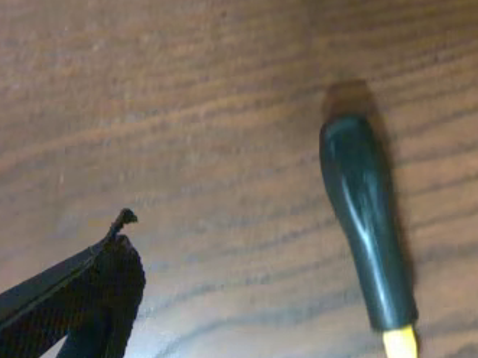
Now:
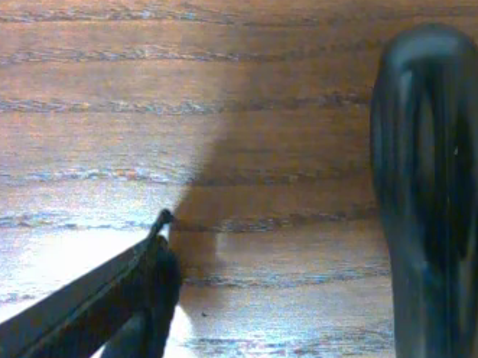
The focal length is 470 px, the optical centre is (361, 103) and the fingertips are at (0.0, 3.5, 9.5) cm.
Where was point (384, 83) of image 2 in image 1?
[323, 148]
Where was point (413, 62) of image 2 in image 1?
[336, 134]
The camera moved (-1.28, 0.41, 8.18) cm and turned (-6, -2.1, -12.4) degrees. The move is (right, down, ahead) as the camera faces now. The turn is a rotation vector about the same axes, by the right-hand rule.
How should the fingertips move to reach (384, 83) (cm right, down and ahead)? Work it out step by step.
In image 1: (323, 148)
Lens distortion: small
Corrected for the turn = (323, 148) rotated by (6, 2.1, 12.4) degrees = (337, 92)
Parallax in x = 337 - 384 = -47 px
Pixels from centre = 337 - 361 = -24 px
Depth = (focal length * move right - pixels from centre * move ahead) / parallax = (470 * (-1.28) - (-24) * 8.18) / (-47) = (-601.6 - (-196.32)) / (-47) = -405.28 / (-47) = 8.6 cm
Right of the camera = (x - centre x) * depth / focal length = (384 - 361) * 8.6 / 470 = 0.4 cm
Down from the camera = (y - centre y) * depth / focal length = (83 - 103) * 8.6 / 470 = -0.4 cm
From the fingertips = (right, down, depth) - fingertips = (0.4, -0.4, 8.6) - (0.0, 3.5, 9.5) = (0.4, -3.9, -0.9) cm
Between the fingers? no
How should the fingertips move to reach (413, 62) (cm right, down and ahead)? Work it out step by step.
In image 1: (336, 134)
Lens distortion: small
Corrected for the turn = (336, 134) rotated by (6, 2.1, 12.4) degrees = (352, 81)
Parallax in x = 352 - 413 = -61 px
Pixels from centre = 352 - 361 = -9 px
Depth = (focal length * move right - pixels from centre * move ahead) / parallax = (470 * (-1.28) - (-9) * 8.18) / (-61) = (-601.6 - (-73.62)) / (-61) = -527.98 / (-61) = 8.7 cm
Right of the camera = (x - centre x) * depth / focal length = (413 - 361) * 8.7 / 470 = 1.0 cm
Down from the camera = (y - centre y) * depth / focal length = (62 - 103) * 8.7 / 470 = -0.8 cm
From the fingertips = (right, down, depth) - fingertips = (1.0, -0.8, 8.7) - (0.0, 3.5, 9.5) = (1.0, -4.3, -0.8) cm
Between the fingers? no
